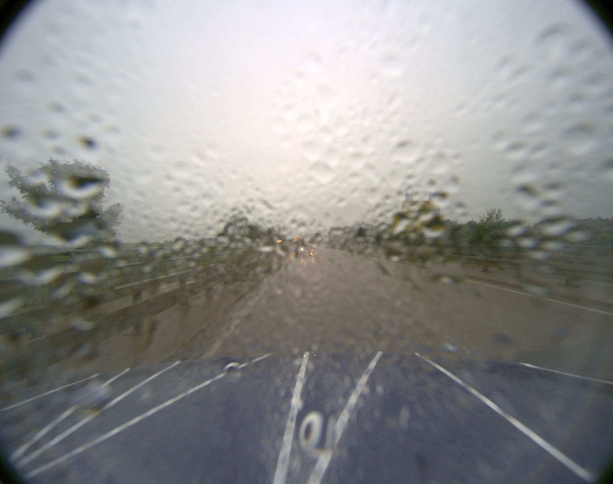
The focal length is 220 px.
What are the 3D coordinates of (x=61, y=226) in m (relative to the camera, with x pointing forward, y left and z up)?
(9.49, 10.83, 0.80)

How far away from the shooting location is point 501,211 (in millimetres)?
17676

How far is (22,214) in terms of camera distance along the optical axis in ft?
32.1

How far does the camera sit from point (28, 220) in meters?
9.43

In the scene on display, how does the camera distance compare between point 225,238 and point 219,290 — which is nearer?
point 219,290

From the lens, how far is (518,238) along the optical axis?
56.1 feet

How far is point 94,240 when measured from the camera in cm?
1056

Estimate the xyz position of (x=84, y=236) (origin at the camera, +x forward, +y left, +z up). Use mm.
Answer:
(10625, 11022, 396)

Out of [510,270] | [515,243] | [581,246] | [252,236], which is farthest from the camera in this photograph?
[252,236]

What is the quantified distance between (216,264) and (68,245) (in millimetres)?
6956

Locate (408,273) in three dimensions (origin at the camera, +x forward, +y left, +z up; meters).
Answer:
(10.58, -4.95, -1.43)

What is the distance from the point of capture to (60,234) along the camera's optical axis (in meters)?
9.89

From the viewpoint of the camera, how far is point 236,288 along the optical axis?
7.62 meters

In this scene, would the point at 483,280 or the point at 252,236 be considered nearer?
the point at 483,280

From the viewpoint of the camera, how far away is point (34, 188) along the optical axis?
8.75 metres

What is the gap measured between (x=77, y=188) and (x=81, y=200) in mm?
1540

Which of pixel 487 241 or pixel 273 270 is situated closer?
pixel 273 270

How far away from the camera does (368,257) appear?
20686mm

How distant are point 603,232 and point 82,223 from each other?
85.4 ft

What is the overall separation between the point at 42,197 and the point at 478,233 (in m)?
28.7

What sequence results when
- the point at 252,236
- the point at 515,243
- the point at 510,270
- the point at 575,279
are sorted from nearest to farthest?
the point at 575,279 < the point at 510,270 < the point at 515,243 < the point at 252,236

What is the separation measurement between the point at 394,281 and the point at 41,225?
15769mm

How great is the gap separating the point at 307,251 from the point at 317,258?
624 cm
